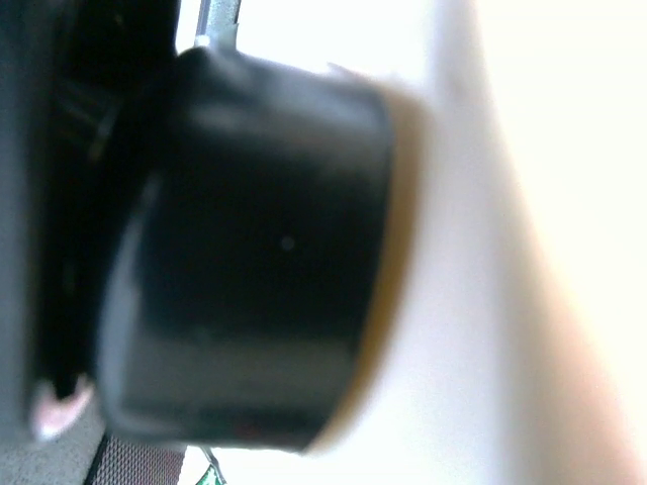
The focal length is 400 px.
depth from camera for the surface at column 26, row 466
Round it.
approximately 0.06 m
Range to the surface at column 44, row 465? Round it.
approximately 0.06 m
